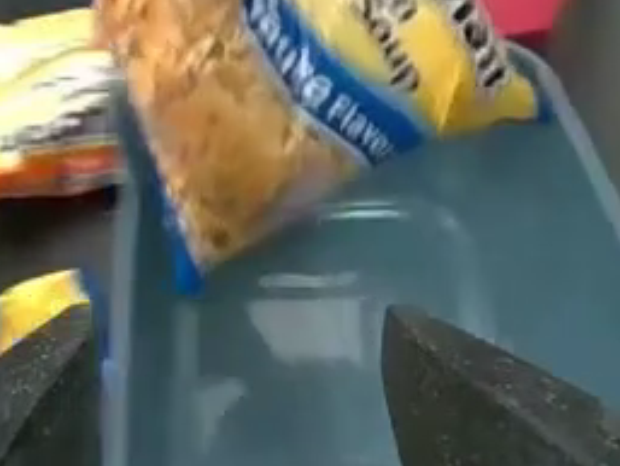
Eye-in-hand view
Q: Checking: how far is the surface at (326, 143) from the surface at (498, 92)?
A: 0.050 m
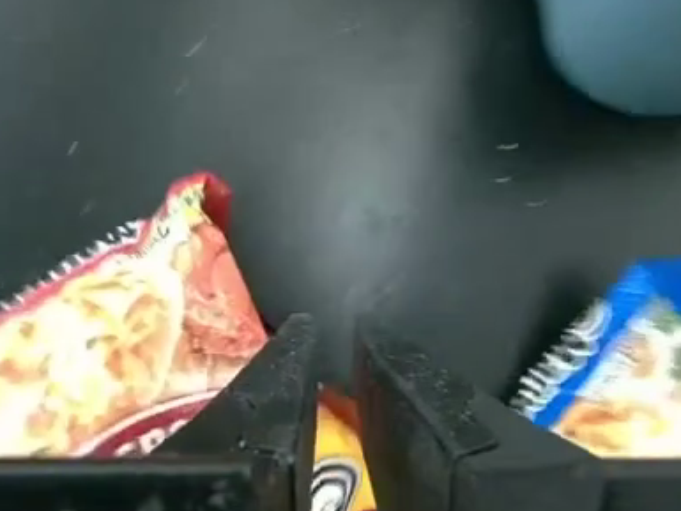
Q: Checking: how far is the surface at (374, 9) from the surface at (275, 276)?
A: 0.089 m
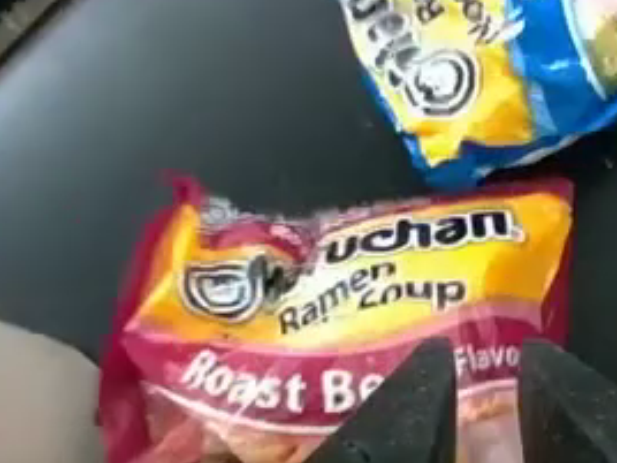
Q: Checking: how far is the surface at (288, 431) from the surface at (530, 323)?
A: 0.063 m
